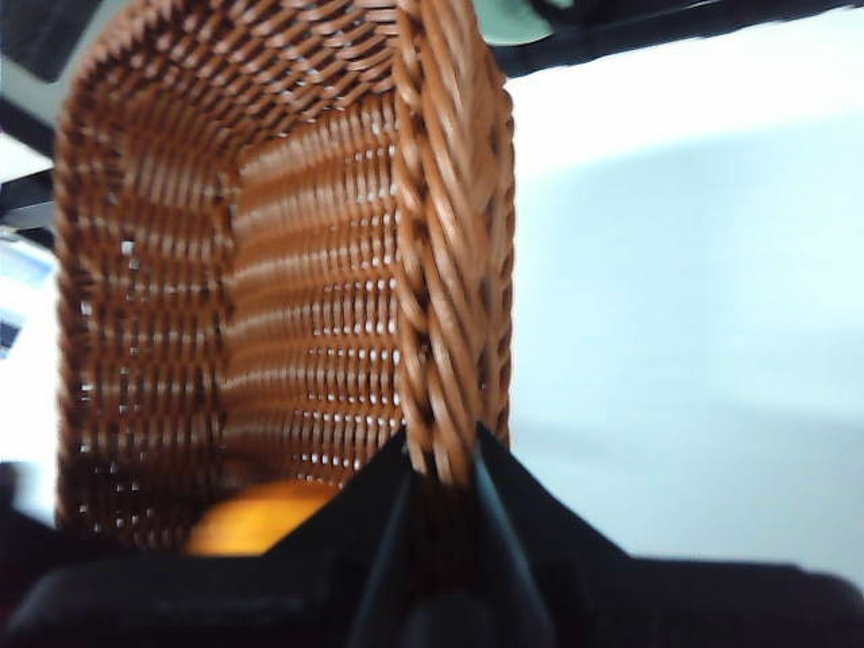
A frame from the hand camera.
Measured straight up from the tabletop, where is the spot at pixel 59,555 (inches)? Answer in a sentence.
Measured up from the tabletop, the spot at pixel 59,555 is at 7.6 inches.
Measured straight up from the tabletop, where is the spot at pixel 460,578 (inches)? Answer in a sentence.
Measured up from the tabletop, the spot at pixel 460,578 is at 8.1 inches.
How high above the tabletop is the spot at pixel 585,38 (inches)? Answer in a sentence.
The spot at pixel 585,38 is 0.7 inches above the tabletop.
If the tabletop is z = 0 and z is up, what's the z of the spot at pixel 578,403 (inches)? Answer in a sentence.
The spot at pixel 578,403 is 0.0 inches above the tabletop.
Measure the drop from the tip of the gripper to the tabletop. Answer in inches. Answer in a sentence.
To bring its tips level with the tabletop, the hand must descend 7.7 inches.
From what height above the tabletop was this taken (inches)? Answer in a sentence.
The lens's height over the tabletop is 12.0 inches.
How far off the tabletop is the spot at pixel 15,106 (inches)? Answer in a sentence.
The spot at pixel 15,106 is 8.1 inches above the tabletop.
